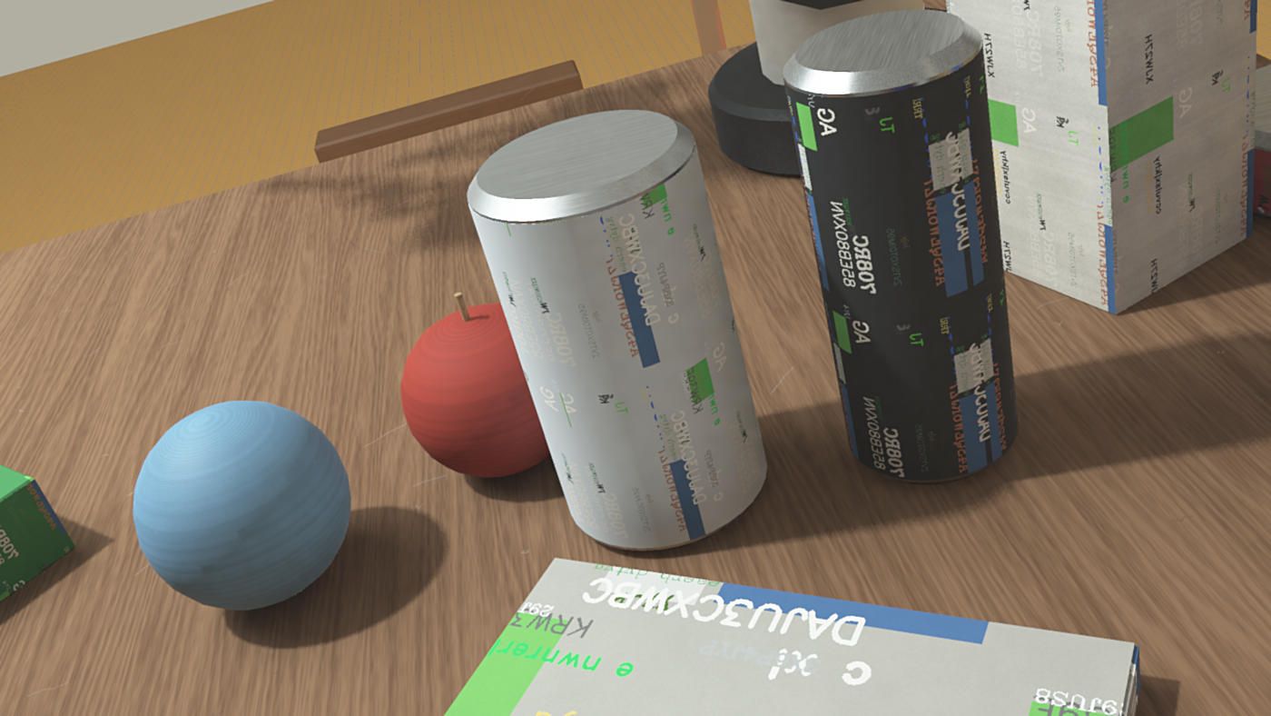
**Question:** Quick one: depth of pixel x=577, y=453?
**Answer:** Roughly 37.1 cm.

**Question:** depth from camera for the can @ x=907, y=240
**Answer:** Roughly 33.6 cm.

**Question:** How much farther off is pixel x=29, y=539 than the ball @ x=241, y=505?
**Answer:** Roughly 8.2 cm.

**Question:** In terms of distance from the camera, does pixel x=536, y=393 exceed pixel x=824, y=363? Yes or no?
**Answer:** No.

